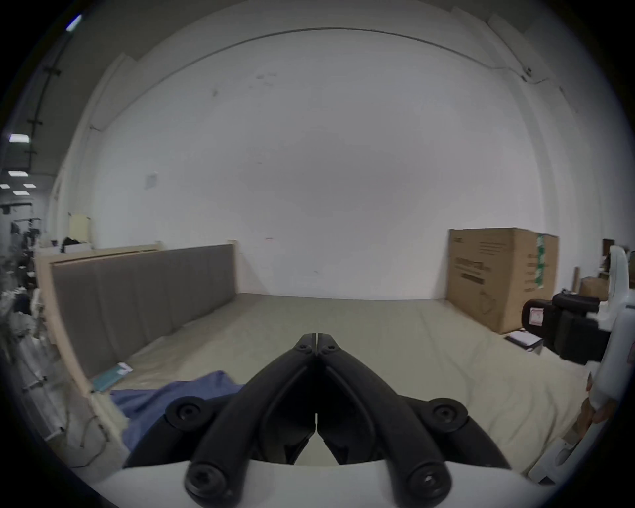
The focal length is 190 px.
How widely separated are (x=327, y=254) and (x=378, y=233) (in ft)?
1.16

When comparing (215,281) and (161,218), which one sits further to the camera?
(161,218)

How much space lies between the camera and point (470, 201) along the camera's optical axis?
1.06 m

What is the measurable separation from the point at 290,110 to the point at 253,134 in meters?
0.33

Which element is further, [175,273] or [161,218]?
[161,218]

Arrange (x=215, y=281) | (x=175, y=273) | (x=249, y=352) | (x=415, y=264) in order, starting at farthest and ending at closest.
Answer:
1. (x=415, y=264)
2. (x=215, y=281)
3. (x=175, y=273)
4. (x=249, y=352)

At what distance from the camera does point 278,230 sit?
1.22 meters

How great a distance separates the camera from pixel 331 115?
3.640 ft

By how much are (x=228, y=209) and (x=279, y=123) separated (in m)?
0.74

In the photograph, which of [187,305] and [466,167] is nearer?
[187,305]

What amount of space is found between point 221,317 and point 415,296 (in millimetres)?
1217

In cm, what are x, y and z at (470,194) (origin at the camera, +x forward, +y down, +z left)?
(105.7, -45.3, -114.5)

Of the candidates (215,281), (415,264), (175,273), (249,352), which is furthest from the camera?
(415,264)

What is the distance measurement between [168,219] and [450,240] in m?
2.25

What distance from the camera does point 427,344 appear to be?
597 mm

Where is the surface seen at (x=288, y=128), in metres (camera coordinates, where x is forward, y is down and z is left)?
(1.144, -0.912, 0.208)

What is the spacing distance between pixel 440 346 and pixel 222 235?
144.5cm

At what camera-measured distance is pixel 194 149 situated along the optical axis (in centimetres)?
121.5

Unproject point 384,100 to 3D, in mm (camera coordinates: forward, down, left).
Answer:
(1055, -1180, -510)

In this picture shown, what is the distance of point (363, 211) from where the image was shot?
116.1cm

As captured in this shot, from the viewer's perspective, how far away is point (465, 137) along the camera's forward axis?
1.00 m

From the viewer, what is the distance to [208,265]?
3.033 feet

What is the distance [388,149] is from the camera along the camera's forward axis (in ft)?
3.61
